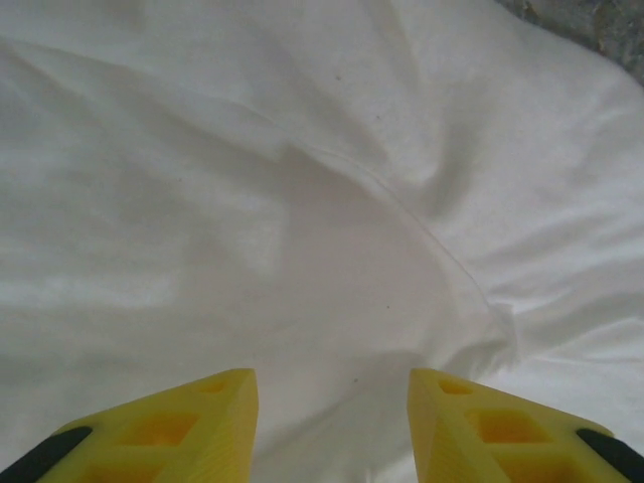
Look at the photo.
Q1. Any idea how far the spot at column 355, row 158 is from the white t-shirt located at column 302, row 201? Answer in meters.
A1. 0.023 meters

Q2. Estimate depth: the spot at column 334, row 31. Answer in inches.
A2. 4.7 inches

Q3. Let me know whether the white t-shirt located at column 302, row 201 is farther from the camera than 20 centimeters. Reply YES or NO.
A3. NO

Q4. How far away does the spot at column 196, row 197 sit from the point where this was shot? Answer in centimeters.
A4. 12.5 centimeters

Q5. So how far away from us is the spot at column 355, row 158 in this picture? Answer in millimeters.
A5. 135 millimeters

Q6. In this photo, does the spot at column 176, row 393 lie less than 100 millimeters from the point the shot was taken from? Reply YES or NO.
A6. YES

